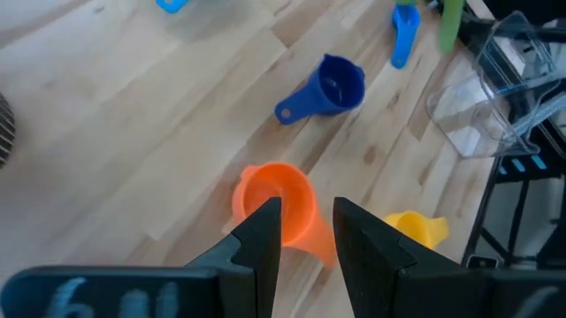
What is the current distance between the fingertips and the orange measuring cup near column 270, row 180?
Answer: 22.1 cm in a straight line.
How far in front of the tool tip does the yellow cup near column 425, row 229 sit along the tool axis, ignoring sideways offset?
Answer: 25.3 cm from the fingertips.
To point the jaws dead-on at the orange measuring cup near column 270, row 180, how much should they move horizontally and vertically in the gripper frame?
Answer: You'd move 2.8 cm to the left and 7.8 cm down.
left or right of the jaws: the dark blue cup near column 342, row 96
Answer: Confirmed: right.
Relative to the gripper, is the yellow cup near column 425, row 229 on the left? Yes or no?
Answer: no
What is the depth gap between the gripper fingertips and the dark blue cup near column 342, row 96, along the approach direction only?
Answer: That'd be 32.5 cm.
